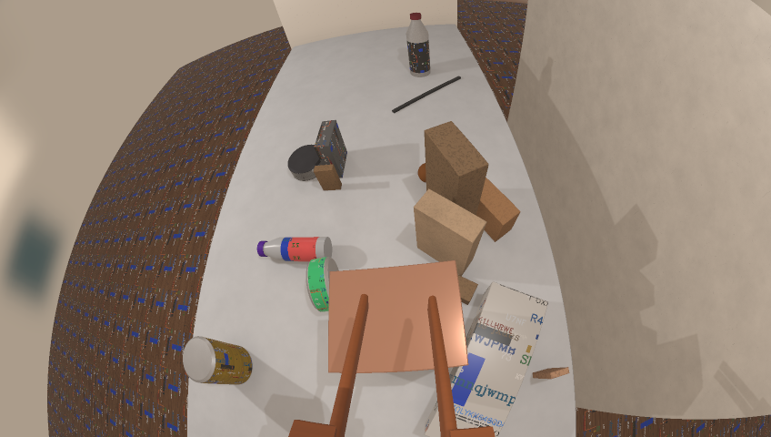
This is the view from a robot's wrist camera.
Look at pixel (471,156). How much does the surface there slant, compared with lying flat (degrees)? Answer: 0°
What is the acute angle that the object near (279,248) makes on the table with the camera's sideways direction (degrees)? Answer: 3°
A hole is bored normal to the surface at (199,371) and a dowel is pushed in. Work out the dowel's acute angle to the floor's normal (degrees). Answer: 0°
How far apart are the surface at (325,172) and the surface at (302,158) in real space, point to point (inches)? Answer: 4.0 inches
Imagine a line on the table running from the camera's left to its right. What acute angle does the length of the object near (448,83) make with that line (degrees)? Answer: 36°
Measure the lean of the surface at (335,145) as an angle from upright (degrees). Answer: 0°
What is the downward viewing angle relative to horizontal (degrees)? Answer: 59°
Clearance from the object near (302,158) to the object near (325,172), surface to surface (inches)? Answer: 1.2 inches
